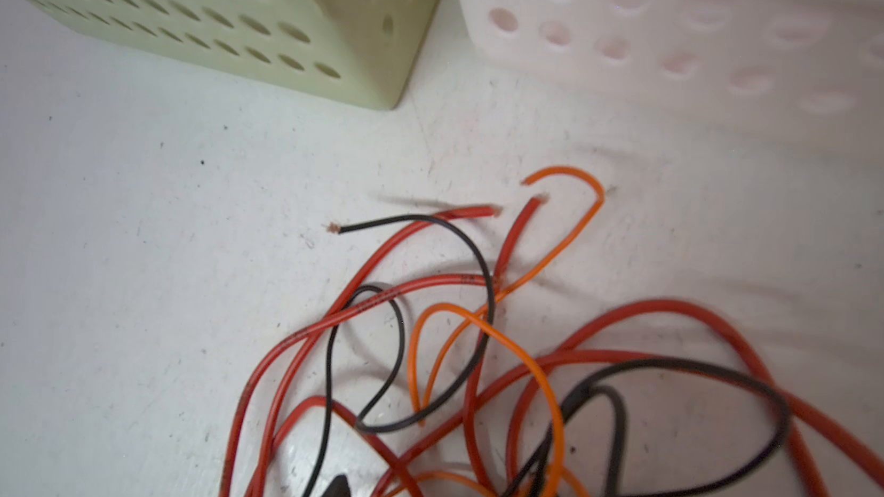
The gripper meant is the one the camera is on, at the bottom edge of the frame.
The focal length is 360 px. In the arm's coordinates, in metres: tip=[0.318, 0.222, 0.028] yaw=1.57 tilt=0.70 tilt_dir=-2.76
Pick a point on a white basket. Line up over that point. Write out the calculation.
White basket: at (812, 58)
Where the gripper would land: (442, 475)
Gap right in the picture ≈ 0.083 m
Gap up in the picture ≈ 0.085 m
Picture right, in the arm's axes = (cos(yaw), sin(yaw)) = (cos(1.57), sin(1.57)) = (0.001, 1.000)
Picture up, in the arm's axes = (-sin(yaw), cos(yaw)) = (-1.000, 0.001)
Move = gap right × picture right + gap up × picture up = 0.083 × (0.001, 1.000) + 0.085 × (-1.000, 0.001) = (-0.085, 0.083) m
New position = tip + move = (0.318, 0.222) + (-0.085, 0.083) = (0.233, 0.305) m
Length of the move = √((-0.085)² + 0.083²) = 0.119 m
Lined up before moving (within 0.02 m)? 0.119 ≥ 0.02, so no
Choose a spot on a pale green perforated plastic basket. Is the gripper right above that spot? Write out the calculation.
Pale green perforated plastic basket: at (321, 33)
Where the gripper would land: (442, 475)
Gap right in the picture ≈ -0.019 m
Gap up in the picture ≈ 0.110 m
Picture right, in the arm's axes = (cos(yaw), sin(yaw)) = (cos(1.57), sin(1.57)) = (0.001, 1.000)
Picture up, in the arm's axes = (-sin(yaw), cos(yaw)) = (-1.000, 0.001)
Move = gap right × picture right + gap up × picture up = -0.019 × (0.001, 1.000) + 0.110 × (-1.000, 0.001) = (-0.110, -0.019) m
New position = tip + move = (0.318, 0.222) + (-0.110, -0.019) = (0.208, 0.203) m
Length of the move = √((-0.110)² + (-0.019)²) = 0.112 m
Lined up (within 0.02 m)? 0.112 ≥ 0.02, so no
